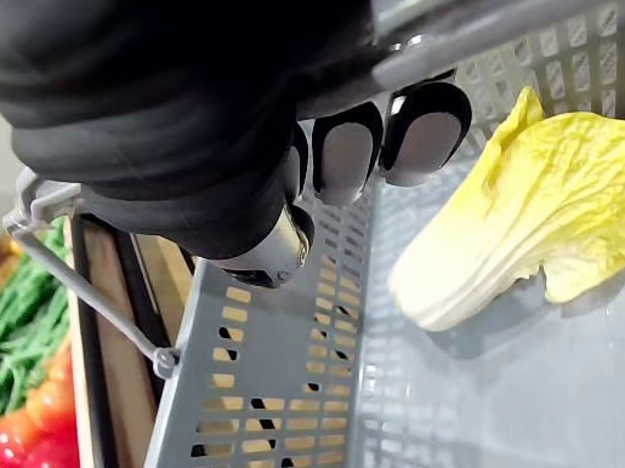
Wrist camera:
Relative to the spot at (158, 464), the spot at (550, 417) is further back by 6.9 centimetres.
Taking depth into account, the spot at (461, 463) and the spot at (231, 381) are 17.0 centimetres apart.
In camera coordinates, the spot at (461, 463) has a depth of 25.8 centimetres.
